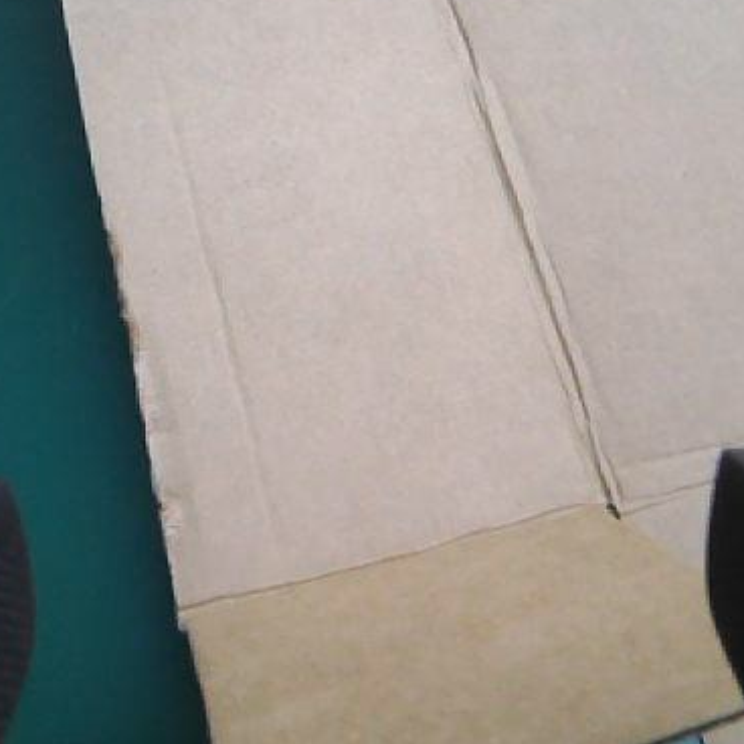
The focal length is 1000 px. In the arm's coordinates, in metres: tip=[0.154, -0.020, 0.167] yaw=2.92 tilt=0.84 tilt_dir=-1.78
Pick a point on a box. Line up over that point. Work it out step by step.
Box: at (322, 245)
Spot straight below the gripper: (373, 651)
Offset right in the picture ≈ -0.010 m
Offset up in the picture ≈ 0.099 m
Picture right, in the arm's axes = (cos(yaw), sin(yaw)) = (cos(2.92), sin(2.92)) = (-0.976, 0.220)
Picture up, in the arm's axes = (-sin(yaw), cos(yaw)) = (-0.220, -0.976)
Move = offset right · picture right + offset up · picture up = -0.010 · (-0.976, 0.220) + 0.099 · (-0.220, -0.976) = (-0.012, -0.099) m
Goal = tip + move = (0.154, -0.020) + (-0.012, -0.099) = (0.142, -0.119) m
Length of the move = √((-0.012)² + (-0.099)²) = 0.100 m
Lined up to begin with (within 0.02 m)? 0.100 ≥ 0.02, so no
